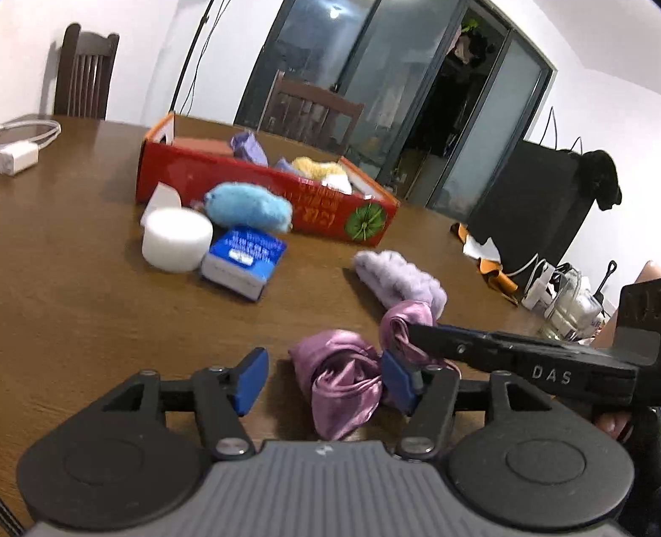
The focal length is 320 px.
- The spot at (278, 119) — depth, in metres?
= 1.406
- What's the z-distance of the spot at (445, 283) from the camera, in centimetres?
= 44.9
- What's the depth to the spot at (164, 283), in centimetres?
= 21.8
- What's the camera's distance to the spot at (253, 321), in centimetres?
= 22.7
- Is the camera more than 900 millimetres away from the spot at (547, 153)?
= No.
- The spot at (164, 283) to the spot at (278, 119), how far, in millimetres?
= 1405
